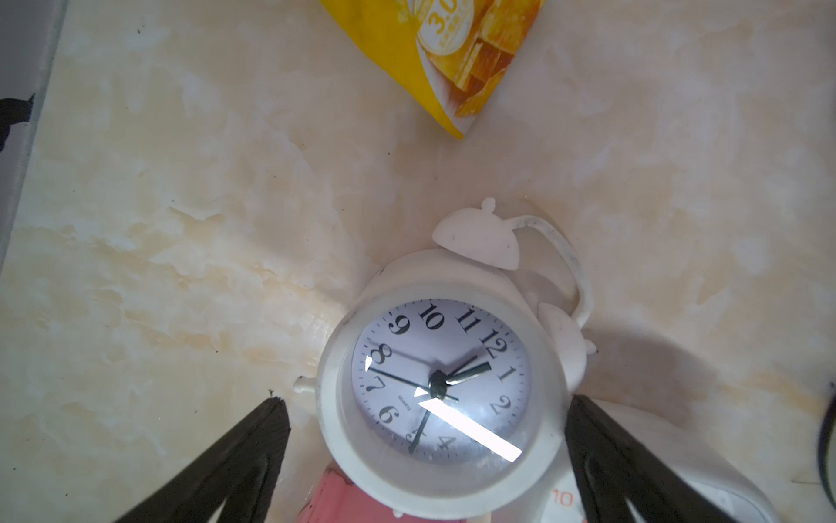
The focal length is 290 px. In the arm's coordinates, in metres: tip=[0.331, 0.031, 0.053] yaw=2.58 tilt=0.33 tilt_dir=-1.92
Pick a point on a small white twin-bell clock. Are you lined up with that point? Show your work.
Small white twin-bell clock: at (441, 389)
Where the gripper would land: (424, 392)
Error right in the image ≈ 0.006 m
Error up in the image ≈ 0.003 m
Image right, in the arm's axes = (cos(yaw), sin(yaw)) = (cos(2.58), sin(2.58)) = (-0.846, 0.533)
Image up, in the arm's axes = (-sin(yaw), cos(yaw)) = (-0.533, -0.846)
Move = error right × image right + error up × image up = 0.006 × (-0.846, 0.533) + 0.003 × (-0.533, -0.846) = (-0.007, 0.001) m
New position = tip + move = (0.331, 0.031) + (-0.007, 0.001) = (0.324, 0.032) m
Distance to move = √((-0.007)² + 0.001²) = 0.007 m
Lined up (within 0.02 m)? 0.007 < 0.02, so yes
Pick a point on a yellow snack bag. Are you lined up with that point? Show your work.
Yellow snack bag: at (452, 58)
Where the gripper would land: (424, 392)
Error right in the image ≈ 0.010 m
Error up in the image ≈ 0.109 m
Image right, in the arm's axes = (cos(yaw), sin(yaw)) = (cos(2.58), sin(2.58)) = (-0.846, 0.533)
Image up, in the arm's axes = (-sin(yaw), cos(yaw)) = (-0.533, -0.846)
Move = error right × image right + error up × image up = 0.010 × (-0.846, 0.533) + 0.109 × (-0.533, -0.846) = (-0.067, -0.087) m
New position = tip + move = (0.331, 0.031) + (-0.067, -0.087) = (0.264, -0.056) m
Distance to move = √((-0.067)² + (-0.087)²) = 0.110 m
Lined up (within 0.02 m)? 0.110 ≥ 0.02, so no
